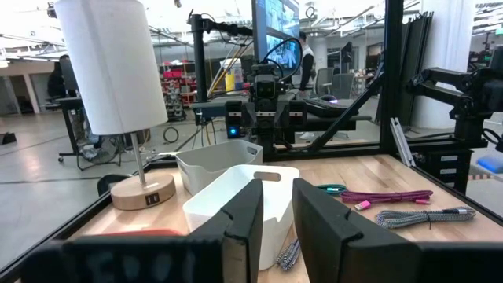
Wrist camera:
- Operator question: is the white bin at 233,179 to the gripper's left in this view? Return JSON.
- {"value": true}
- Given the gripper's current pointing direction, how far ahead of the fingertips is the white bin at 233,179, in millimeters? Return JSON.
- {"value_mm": 333}
